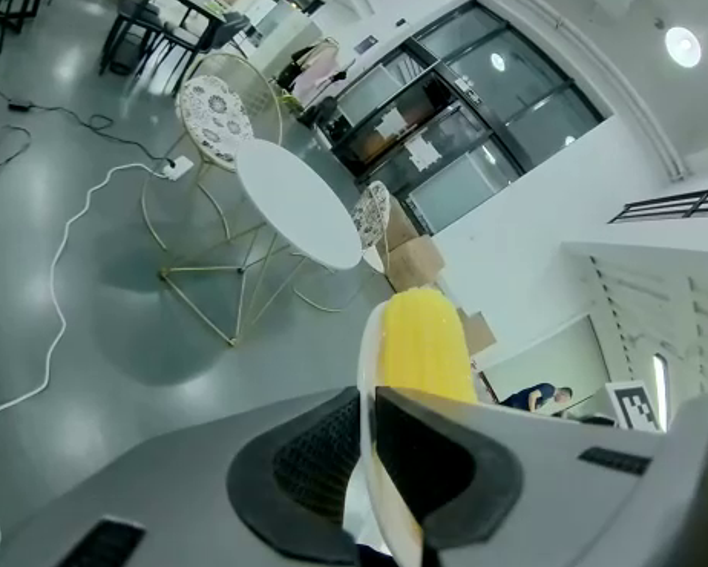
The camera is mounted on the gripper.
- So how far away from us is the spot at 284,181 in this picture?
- 63.0 cm
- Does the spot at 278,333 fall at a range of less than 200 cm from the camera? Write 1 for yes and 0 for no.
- 1
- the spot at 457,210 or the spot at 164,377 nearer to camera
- the spot at 164,377
